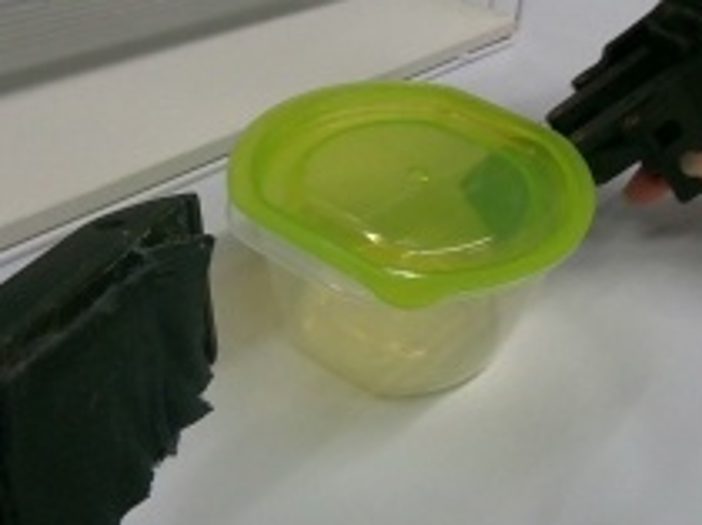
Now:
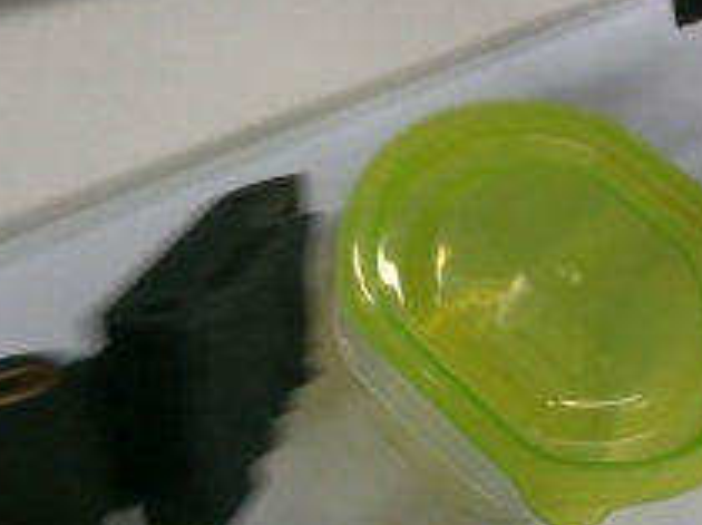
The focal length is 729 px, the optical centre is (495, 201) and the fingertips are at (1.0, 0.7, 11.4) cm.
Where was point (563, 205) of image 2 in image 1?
[413, 142]
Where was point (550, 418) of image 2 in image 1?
[410, 260]
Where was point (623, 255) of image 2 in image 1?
[458, 161]
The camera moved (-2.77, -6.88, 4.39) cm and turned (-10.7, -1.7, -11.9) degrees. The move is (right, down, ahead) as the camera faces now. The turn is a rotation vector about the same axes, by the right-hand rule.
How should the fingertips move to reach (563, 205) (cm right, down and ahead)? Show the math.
Same point in image 1: (413, 142)
Lens distortion: small
Corrected for the turn = (413, 142) rotated by (10.7, 1.7, 11.9) degrees = (461, -12)
Parallax in y = -12 − 205 = -217 px
Pixels from centre = -12 − 201 = -213 px
Depth = (focal length × move down − pixels from centre × move ahead) / parallax = (729 × (-6.88) − (-213) × 4.39) / (-217) = (-5015.52 − (-935.07)) / (-217) = -4080.45 / (-217) = 18.8 cm
Right of the camera = (x − centre x) × depth / focal length = (563 − 495) × 18.8 / 729 = 1.8 cm
Down from the camera = (y − centre y) × depth / focal length = (205 − 201) × 18.8 / 729 = 0.1 cm
Offset = (right, down, depth) − fingertips = (1.8, 0.1, 18.8) − (1.0, 0.7, 11.4) = (0.8, -0.6, 7.4) cm
Between the fingers? no
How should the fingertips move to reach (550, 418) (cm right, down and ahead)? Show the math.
Same point in image 1: (410, 260)
Lens distortion: small
Corrected for the turn = (410, 260) rotated by (10.7, 1.7, 11.9) degrees = (435, 108)
Parallax in y = 108 − 418 = -310 px
Pixels from centre = 108 − 201 = -93 px
Depth = (focal length × move down − pixels from centre × move ahead) / parallax = (729 × (-6.88) − (-93) × 4.39) / (-310) = (-5015.52 − (-408.27)) / (-310) = -4607.25 / (-310) = 14.9 cm
Right of the camera = (x − centre x) × depth / focal length = (550 − 495) × 14.9 / 729 = 1.1 cm
Down from the camera = (y − centre y) × depth / focal length = (418 − 201) × 14.9 / 729 = 4.4 cm
Offset = (right, down, depth) − fingertips = (1.1, 4.4, 14.9) − (1.0, 0.7, 11.4) = (0.1, 3.7, 3.5) cm
Between the fingers? no
